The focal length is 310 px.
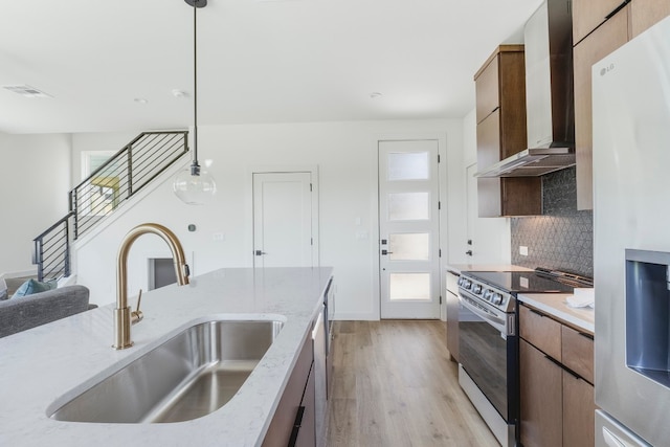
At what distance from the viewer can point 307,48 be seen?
247cm

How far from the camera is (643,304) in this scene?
2.65ft

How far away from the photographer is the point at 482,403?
205 centimetres

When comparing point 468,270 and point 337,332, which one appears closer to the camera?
point 468,270

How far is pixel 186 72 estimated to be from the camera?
112 inches

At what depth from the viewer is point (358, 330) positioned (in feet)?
12.5

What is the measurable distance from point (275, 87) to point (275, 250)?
2.09m

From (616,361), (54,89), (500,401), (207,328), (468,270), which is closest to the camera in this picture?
(616,361)

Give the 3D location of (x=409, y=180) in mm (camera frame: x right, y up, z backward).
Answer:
(999, 573, -4160)

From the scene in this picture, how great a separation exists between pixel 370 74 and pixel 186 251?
3.33 meters

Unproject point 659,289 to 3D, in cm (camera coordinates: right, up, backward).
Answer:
(83, -17, -80)

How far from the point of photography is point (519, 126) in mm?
2297

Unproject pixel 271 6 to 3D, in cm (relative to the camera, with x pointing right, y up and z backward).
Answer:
(-41, 140, -201)

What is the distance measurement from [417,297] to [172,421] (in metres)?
3.57

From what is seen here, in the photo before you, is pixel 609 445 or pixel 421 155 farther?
pixel 421 155

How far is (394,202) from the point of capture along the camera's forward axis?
4.19 m

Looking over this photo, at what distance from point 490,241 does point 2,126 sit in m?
6.53

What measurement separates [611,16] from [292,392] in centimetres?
199

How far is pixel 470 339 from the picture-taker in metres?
2.25

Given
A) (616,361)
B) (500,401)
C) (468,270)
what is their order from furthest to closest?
(468,270)
(500,401)
(616,361)

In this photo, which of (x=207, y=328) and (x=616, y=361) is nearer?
(x=616, y=361)

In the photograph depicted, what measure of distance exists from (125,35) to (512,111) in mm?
2901

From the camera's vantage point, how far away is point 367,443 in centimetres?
186
